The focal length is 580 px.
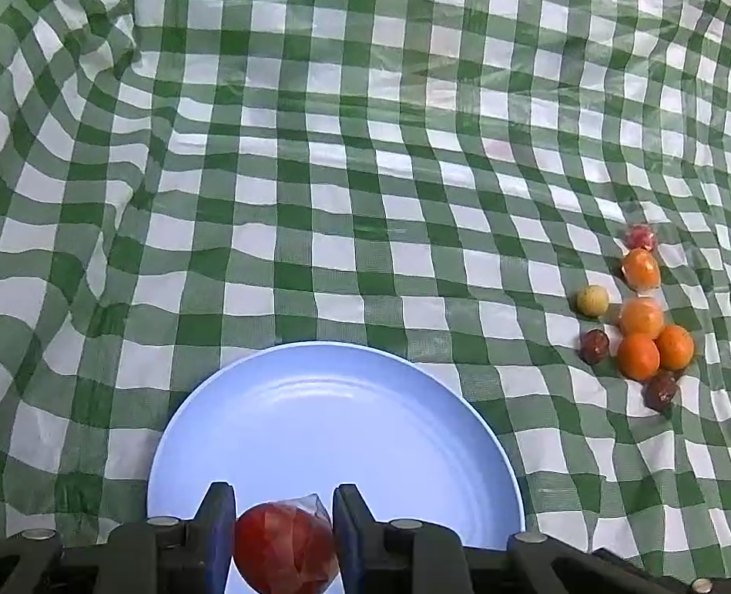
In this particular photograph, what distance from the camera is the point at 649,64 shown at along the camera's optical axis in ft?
1.960

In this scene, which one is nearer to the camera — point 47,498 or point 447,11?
point 47,498

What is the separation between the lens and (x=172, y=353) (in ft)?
1.084

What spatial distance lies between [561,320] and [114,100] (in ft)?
1.379

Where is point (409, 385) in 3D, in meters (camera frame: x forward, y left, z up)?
(0.341, -0.027, -0.053)

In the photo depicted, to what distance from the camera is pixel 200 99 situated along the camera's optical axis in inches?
20.50

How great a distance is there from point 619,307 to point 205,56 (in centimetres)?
45.5

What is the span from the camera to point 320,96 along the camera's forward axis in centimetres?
55.4

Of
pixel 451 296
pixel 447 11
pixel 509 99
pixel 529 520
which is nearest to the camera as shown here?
pixel 529 520

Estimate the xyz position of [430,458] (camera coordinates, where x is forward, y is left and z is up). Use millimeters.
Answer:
(324, -40, -93)

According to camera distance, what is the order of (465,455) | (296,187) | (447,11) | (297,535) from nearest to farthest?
1. (297,535)
2. (465,455)
3. (296,187)
4. (447,11)

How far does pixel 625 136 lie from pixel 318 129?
1.214 feet

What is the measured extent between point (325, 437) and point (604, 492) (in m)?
0.195

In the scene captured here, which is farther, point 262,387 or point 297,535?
point 262,387

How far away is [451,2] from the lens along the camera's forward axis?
1.794 ft

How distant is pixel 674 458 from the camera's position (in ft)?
1.202

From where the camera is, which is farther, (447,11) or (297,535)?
(447,11)

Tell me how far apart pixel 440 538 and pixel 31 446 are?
0.791 feet

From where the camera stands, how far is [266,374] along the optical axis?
12.62 inches

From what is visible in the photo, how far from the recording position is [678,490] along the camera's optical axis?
349mm

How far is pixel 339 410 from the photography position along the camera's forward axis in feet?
1.078

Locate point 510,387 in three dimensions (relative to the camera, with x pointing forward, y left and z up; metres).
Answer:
(0.373, -0.098, -0.058)

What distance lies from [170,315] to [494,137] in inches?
15.93
